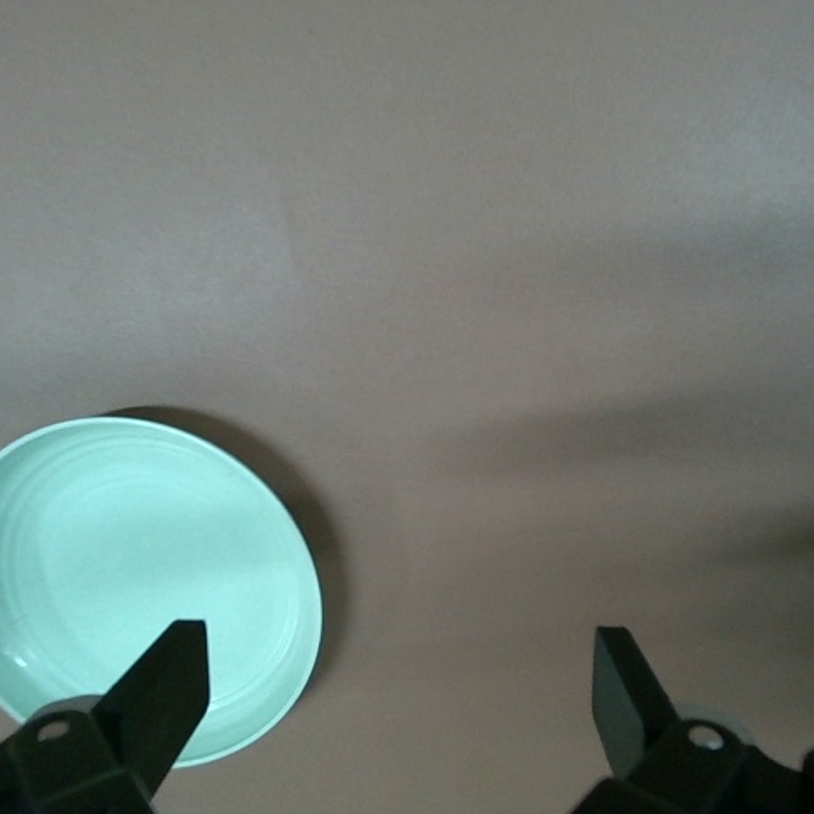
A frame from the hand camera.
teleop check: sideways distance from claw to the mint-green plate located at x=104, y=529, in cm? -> Maybe 17.2 centimetres left.
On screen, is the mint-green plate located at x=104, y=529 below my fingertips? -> No.
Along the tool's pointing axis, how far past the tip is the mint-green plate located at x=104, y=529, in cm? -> Looks like 18.6 centimetres.
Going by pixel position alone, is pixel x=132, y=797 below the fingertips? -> Yes.
